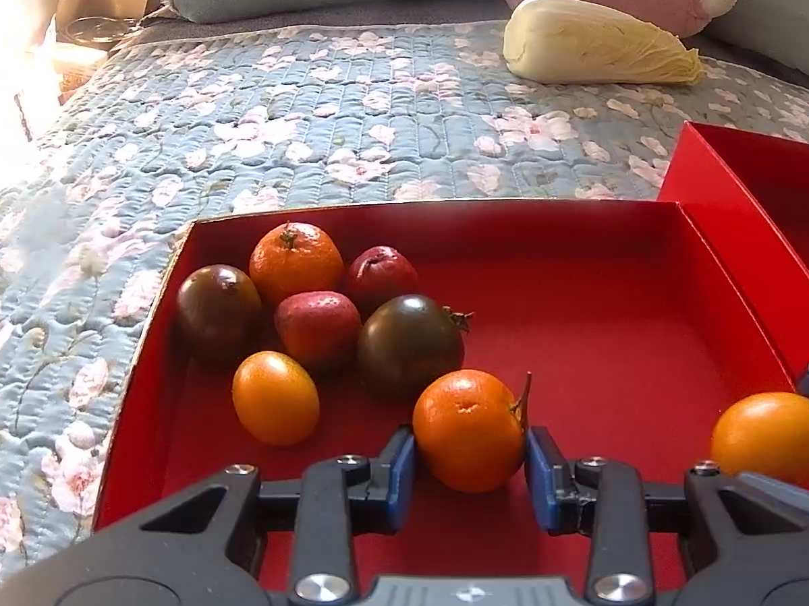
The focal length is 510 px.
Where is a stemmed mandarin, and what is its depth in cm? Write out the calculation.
Pixel: (468, 429)
Endpoints: (464, 492), (473, 369)
Size in pixels = sqrt((473 - 464)^2 + (492 - 369)^2) = 123 px
True size: about 3.6 cm
Distance from the camera = focal length * true size / size in pixels = 510 * 3.6 / 123 = 14.9 cm
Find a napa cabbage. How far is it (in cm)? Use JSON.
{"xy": [598, 42], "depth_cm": 38.4}
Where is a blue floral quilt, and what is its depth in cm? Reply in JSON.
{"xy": [351, 120], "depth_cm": 33.6}
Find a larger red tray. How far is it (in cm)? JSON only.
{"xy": [607, 220], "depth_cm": 23.8}
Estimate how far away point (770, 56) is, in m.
0.586
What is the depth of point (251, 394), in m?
0.154
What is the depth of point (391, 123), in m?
0.337
